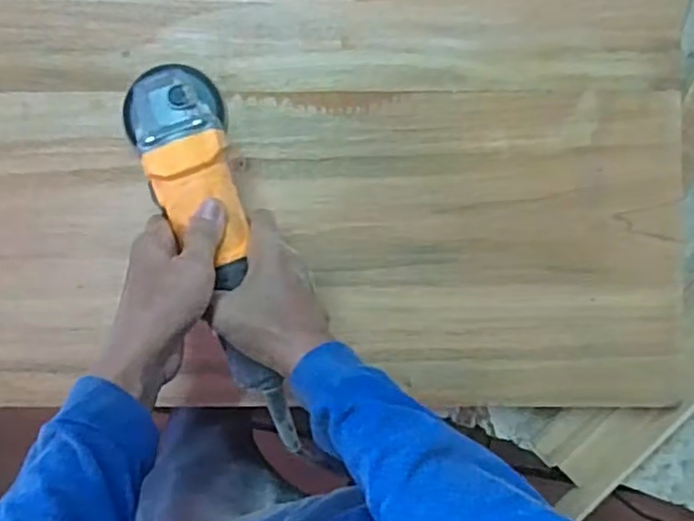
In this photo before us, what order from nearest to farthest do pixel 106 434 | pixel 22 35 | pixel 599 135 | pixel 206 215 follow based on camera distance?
pixel 106 434 → pixel 206 215 → pixel 22 35 → pixel 599 135

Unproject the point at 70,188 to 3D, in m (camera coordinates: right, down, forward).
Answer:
(-0.249, -0.064, 0.580)

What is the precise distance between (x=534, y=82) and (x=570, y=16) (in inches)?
2.61

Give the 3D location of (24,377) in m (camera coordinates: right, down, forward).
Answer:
(-0.300, 0.109, 0.594)

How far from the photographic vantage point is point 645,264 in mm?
642

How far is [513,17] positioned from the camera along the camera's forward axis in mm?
609

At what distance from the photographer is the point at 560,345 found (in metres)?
0.631

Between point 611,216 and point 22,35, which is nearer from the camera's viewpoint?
point 22,35

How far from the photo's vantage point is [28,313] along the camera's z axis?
0.585 metres

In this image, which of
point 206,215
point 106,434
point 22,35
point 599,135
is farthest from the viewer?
point 599,135

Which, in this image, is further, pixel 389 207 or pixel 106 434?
pixel 389 207

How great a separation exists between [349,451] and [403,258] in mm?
229

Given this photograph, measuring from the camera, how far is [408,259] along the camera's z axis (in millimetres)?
622

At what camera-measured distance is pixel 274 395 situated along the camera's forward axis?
1.732 feet

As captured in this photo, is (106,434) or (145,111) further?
(145,111)

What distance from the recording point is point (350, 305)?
0.618m

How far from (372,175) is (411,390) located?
19.9cm

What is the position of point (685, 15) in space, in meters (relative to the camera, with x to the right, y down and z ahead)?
(0.320, -0.235, 0.677)

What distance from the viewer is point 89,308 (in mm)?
597

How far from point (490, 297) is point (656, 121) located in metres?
0.217

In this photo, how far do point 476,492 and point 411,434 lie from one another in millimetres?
51

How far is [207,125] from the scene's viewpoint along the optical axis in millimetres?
502

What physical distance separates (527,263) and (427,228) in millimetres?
97
